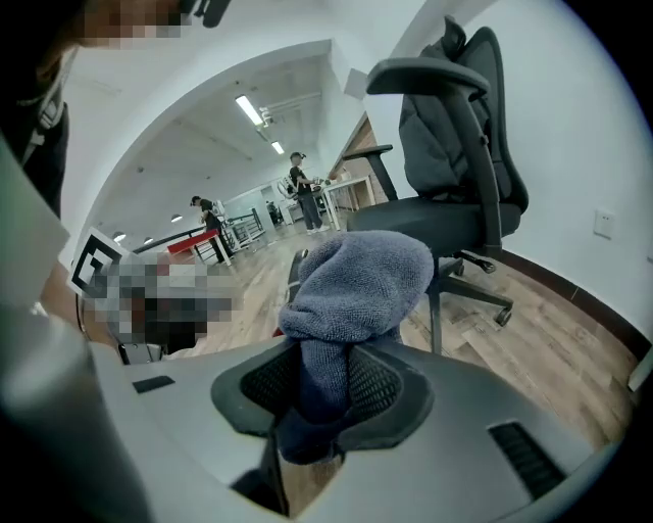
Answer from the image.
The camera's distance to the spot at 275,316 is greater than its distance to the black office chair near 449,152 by five hundred seventeen millimetres.
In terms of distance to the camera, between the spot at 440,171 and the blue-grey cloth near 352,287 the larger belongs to the spot at 440,171.
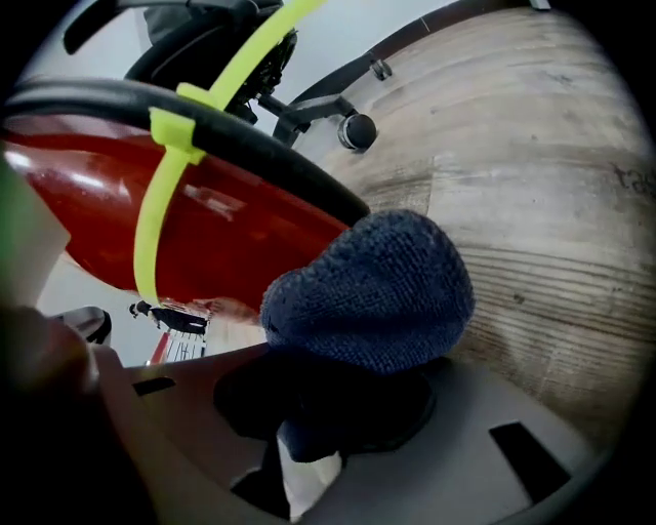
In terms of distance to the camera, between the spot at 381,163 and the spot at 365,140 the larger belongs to the spot at 365,140.
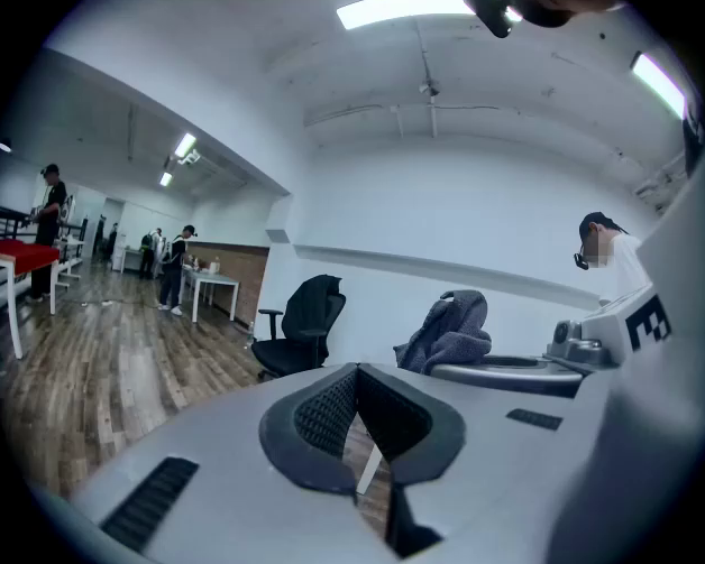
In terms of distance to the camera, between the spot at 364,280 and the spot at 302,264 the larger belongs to the spot at 302,264.
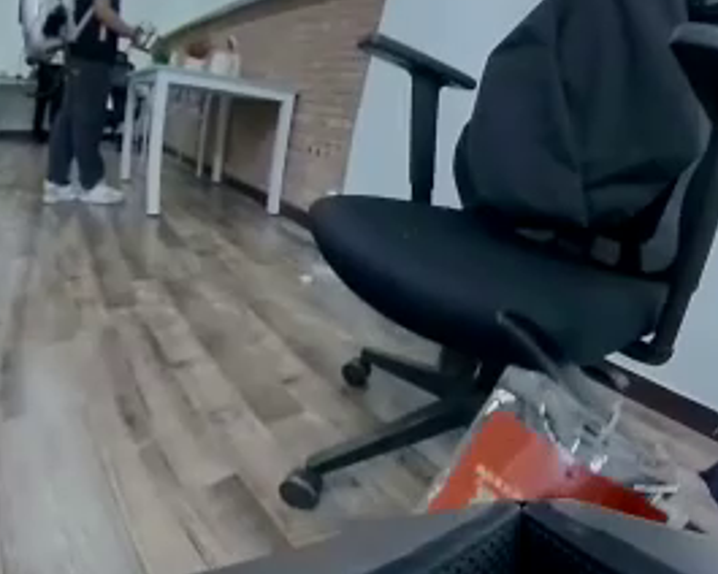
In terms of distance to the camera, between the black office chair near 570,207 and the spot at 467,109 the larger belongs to the spot at 467,109.
